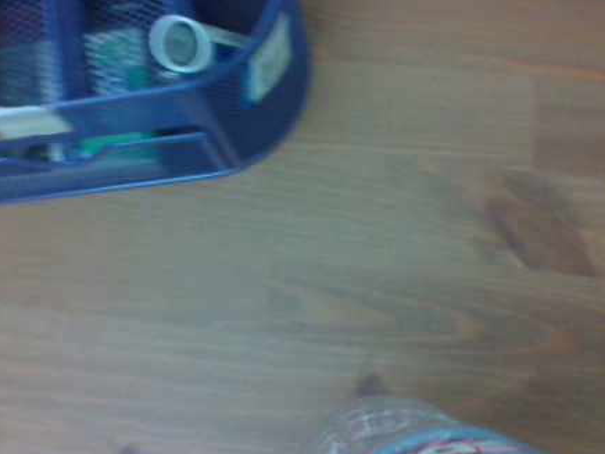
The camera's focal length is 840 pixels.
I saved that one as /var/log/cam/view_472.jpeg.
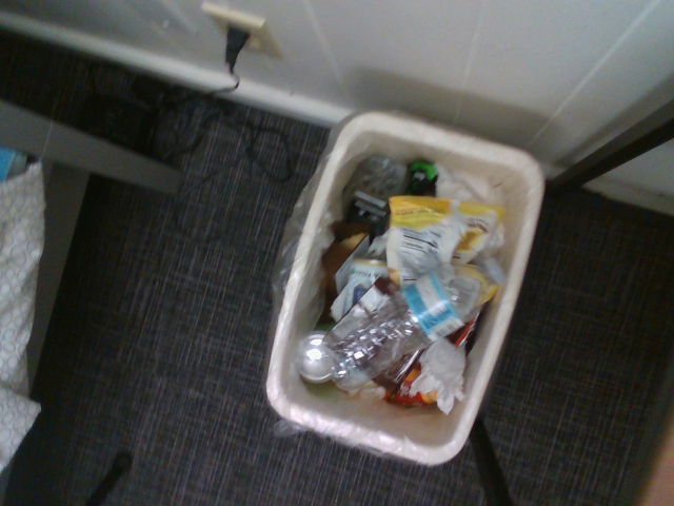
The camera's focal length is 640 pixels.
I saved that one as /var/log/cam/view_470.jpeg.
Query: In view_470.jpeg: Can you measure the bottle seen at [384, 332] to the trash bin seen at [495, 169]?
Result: about 20.8 cm
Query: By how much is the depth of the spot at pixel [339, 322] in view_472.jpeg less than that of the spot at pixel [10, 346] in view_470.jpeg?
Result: 28.7 cm
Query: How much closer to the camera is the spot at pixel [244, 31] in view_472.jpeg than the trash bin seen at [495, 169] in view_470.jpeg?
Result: 28.1 cm
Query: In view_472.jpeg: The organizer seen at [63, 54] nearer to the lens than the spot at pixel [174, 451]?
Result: yes
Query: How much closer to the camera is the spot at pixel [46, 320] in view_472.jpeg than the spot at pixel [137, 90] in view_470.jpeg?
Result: 65.4 cm
